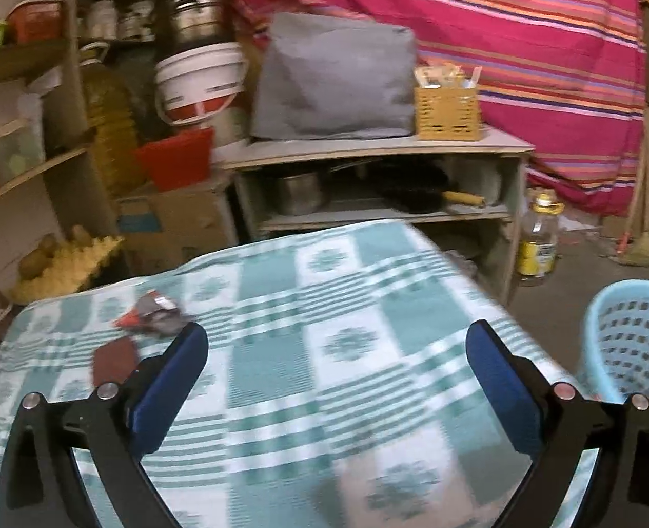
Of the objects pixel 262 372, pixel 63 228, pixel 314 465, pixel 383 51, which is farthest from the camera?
pixel 63 228

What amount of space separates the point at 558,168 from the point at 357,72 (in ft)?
2.999

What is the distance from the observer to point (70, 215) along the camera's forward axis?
70.4 centimetres

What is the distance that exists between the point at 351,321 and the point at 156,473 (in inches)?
9.41

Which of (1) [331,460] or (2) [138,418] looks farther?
(1) [331,460]

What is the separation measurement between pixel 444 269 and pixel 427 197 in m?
0.457

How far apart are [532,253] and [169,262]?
115.0cm

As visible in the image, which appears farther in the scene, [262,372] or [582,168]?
[582,168]

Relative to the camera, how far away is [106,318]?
363 millimetres

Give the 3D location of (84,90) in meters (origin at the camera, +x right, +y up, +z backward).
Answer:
(-0.675, 0.457, -0.588)

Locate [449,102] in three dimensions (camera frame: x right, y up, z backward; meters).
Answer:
(0.293, 0.373, -0.633)

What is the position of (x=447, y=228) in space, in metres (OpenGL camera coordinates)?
(0.436, 0.120, -1.060)

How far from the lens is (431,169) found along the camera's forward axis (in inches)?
34.66

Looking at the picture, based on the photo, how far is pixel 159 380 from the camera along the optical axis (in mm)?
77

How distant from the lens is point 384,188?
0.876 m

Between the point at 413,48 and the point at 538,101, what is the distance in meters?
0.589

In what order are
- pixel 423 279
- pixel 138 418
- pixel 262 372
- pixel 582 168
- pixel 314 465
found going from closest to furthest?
pixel 138 418, pixel 314 465, pixel 262 372, pixel 423 279, pixel 582 168

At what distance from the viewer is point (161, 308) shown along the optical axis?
315 millimetres

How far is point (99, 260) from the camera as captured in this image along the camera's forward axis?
0.629 metres

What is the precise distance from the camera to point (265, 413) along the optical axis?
239mm

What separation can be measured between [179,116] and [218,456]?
3.051 feet

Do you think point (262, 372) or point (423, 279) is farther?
point (423, 279)

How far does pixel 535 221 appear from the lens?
36.42 inches
